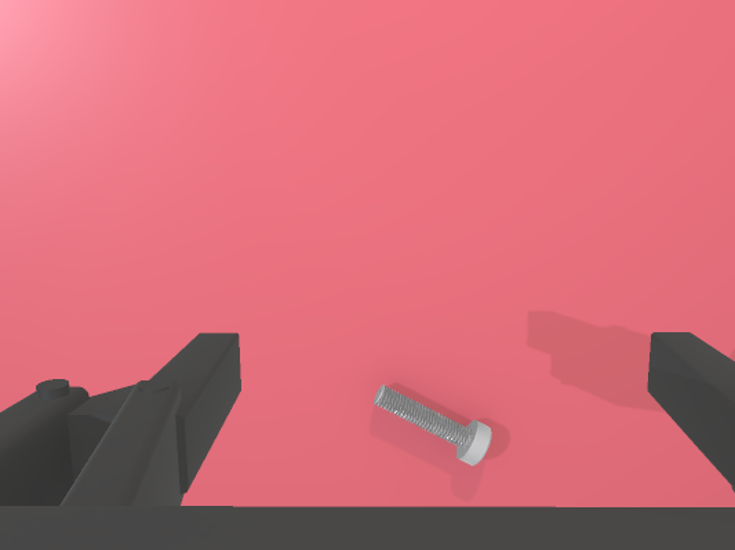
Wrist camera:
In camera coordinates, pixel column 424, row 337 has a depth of 27.7 cm.
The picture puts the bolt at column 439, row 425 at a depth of 27.4 cm.
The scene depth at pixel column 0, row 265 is 27.2 cm.
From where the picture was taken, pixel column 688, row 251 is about 26.9 cm away.
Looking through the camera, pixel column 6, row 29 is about 25.3 cm away.
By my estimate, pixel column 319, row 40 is 25.3 cm from the camera.
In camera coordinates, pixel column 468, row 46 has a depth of 25.3 cm.
